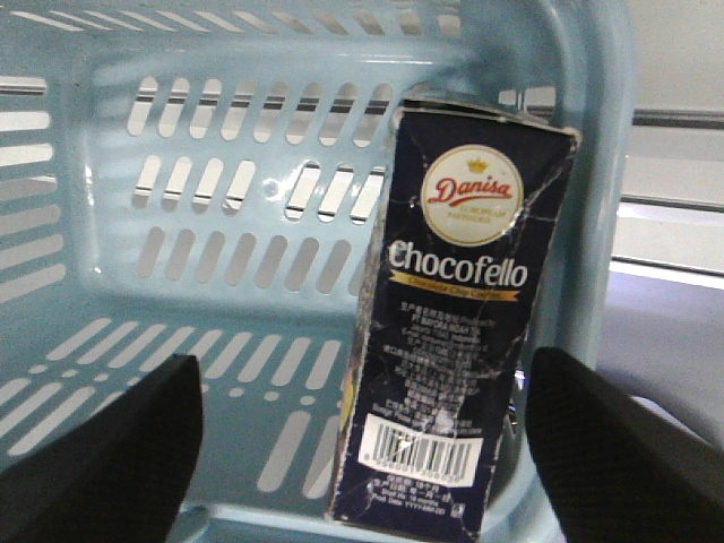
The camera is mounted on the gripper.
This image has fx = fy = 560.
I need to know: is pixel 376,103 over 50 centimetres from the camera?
no
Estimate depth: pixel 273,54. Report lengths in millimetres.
275 millimetres
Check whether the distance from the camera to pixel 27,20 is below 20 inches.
yes
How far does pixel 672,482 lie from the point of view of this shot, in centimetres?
7.2 centimetres
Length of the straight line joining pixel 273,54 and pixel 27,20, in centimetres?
11.1 centimetres
